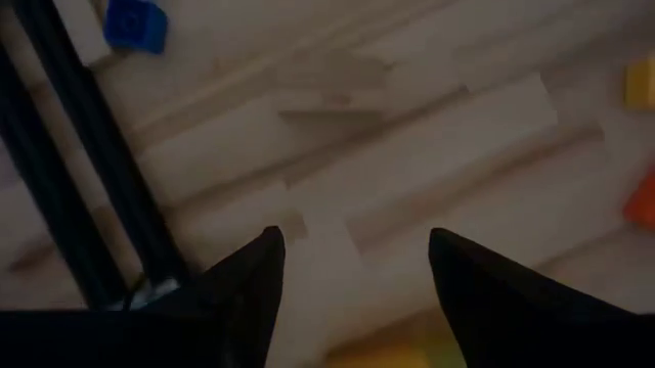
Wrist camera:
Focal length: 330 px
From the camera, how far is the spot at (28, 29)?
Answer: 23.8 centimeters
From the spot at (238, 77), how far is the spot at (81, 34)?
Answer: 11.7 centimeters
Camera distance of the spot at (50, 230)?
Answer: 24.8 centimeters
